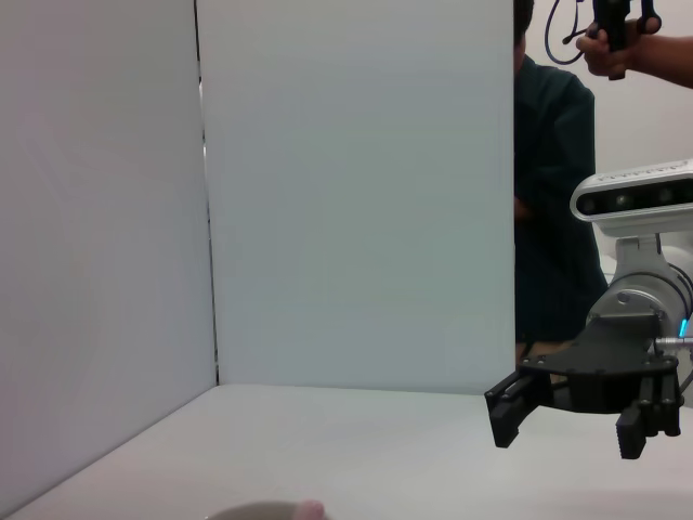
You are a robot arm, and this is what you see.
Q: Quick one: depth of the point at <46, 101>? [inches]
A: 23.4in.
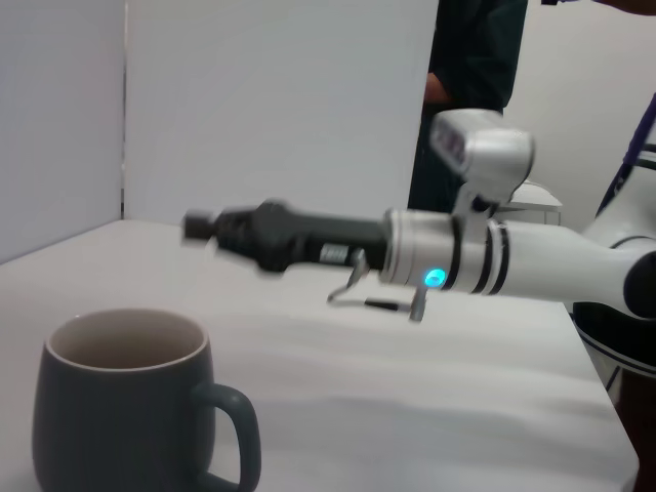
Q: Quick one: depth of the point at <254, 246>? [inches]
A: 16.4in.
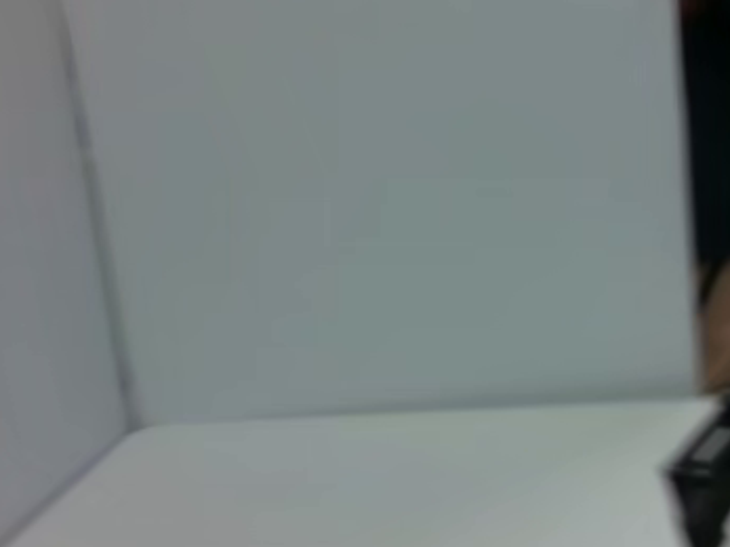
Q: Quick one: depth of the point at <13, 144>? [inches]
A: 30.4in.
